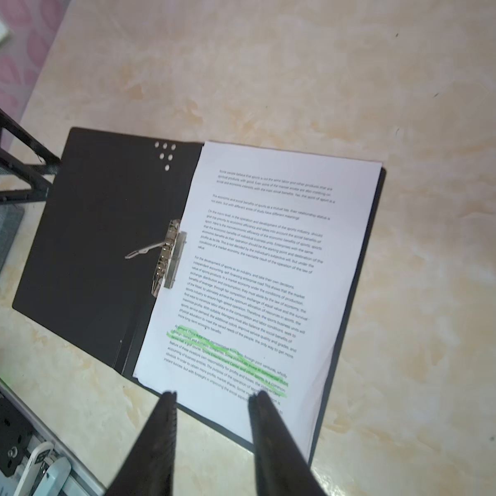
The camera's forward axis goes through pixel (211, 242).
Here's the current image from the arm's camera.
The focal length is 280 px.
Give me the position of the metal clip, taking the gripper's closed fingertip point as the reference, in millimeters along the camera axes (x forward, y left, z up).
(270, 54, 44)
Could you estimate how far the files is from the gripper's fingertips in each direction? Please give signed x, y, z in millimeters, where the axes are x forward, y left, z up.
(221, -66, 32)
